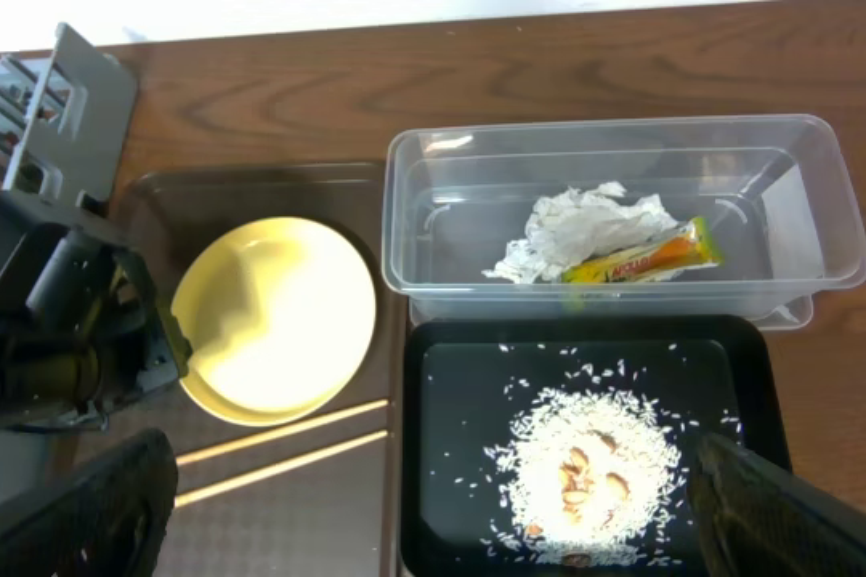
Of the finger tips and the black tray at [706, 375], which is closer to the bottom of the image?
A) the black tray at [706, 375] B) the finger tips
B
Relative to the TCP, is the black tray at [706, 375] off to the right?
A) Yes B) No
A
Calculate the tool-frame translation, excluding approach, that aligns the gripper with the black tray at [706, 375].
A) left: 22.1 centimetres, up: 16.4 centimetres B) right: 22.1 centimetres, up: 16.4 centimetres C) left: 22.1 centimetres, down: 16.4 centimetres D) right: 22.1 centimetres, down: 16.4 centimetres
D
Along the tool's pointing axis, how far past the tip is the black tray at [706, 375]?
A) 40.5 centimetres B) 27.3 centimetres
B
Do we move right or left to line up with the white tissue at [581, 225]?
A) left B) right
B
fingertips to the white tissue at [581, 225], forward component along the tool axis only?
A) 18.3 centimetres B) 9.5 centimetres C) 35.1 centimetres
C
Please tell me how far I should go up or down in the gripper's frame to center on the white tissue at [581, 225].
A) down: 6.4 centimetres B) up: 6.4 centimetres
A
